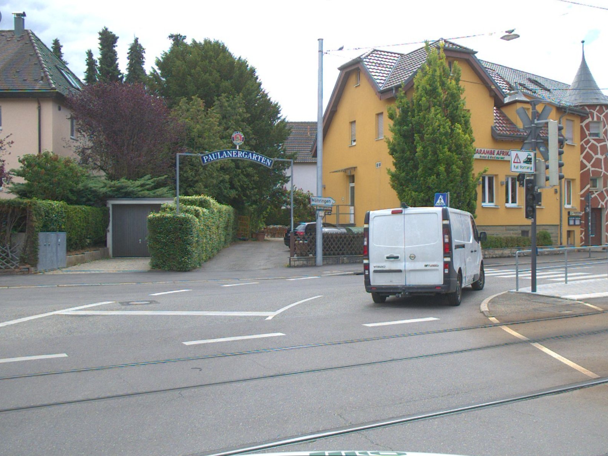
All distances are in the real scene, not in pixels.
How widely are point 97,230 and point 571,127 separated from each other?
85.9 feet

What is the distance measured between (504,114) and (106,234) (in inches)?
839

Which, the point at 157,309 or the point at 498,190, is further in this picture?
the point at 498,190

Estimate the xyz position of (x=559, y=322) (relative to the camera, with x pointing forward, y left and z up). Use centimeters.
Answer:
(994, -419, -148)

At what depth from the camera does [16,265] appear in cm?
1975

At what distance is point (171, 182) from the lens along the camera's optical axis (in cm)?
3155

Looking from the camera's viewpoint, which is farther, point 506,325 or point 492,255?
point 492,255

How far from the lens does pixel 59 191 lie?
23.5m

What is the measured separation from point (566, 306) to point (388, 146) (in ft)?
56.4

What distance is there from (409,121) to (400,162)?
6.15 feet

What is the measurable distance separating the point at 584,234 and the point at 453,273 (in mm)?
27010

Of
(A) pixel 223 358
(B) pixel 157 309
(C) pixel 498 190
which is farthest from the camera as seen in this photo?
(C) pixel 498 190

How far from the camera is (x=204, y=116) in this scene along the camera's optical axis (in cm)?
3409

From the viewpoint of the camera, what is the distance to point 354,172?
34.1 m

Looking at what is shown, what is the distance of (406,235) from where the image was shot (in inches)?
469

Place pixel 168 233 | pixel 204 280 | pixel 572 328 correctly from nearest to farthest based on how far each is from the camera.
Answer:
pixel 572 328 < pixel 204 280 < pixel 168 233

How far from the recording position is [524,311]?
11266 millimetres

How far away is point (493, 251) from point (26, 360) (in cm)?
2569

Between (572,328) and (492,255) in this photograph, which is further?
(492,255)

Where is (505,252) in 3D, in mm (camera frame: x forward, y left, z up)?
(30434, -10080, -1147)

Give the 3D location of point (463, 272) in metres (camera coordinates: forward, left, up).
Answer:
(12.98, -3.40, -0.91)

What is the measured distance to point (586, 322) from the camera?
9.91 metres

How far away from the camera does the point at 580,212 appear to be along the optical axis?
114 feet
